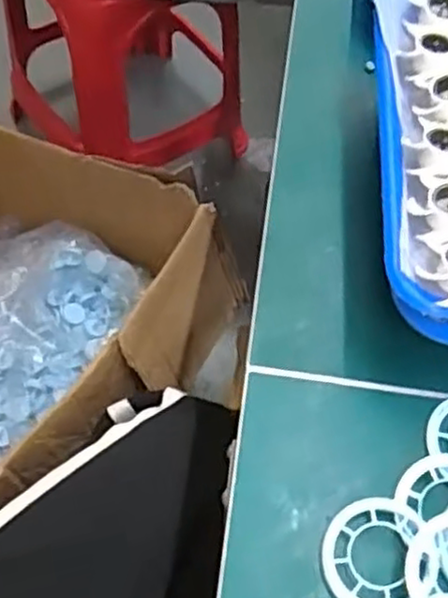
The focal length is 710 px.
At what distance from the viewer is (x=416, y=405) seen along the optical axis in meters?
0.391

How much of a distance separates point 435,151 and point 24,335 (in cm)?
65.9

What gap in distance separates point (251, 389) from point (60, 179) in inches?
25.26

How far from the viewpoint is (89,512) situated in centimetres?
53.3

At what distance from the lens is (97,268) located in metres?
0.978

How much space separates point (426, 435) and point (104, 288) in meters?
0.703

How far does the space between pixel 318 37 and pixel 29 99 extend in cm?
85.6

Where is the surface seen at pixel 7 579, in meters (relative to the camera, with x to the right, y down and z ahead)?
(-0.148, 0.196, 0.505)

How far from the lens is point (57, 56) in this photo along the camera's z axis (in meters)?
1.428

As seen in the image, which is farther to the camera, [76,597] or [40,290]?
[40,290]

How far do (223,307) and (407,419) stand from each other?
0.579m

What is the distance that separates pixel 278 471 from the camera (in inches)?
14.72

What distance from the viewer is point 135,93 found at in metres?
1.518

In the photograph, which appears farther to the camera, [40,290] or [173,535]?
[40,290]

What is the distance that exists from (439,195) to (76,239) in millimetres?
678

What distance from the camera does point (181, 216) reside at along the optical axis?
0.910m

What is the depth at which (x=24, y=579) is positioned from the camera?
0.509 m

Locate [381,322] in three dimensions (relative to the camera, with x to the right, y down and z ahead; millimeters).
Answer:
(94, 15, 415)

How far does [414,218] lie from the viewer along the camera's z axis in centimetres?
37.8

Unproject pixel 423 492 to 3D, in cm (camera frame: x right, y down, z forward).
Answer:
(10.5, 10.2, 36.0)
